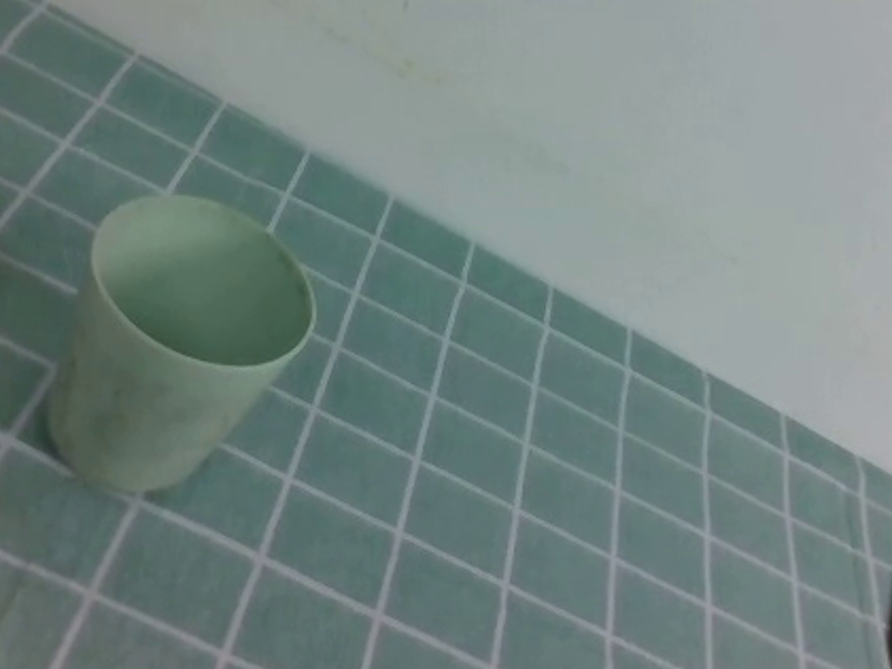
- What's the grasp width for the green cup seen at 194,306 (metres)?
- About 0.067 meters, judging by the image.
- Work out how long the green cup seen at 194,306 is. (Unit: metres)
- About 0.106 meters.
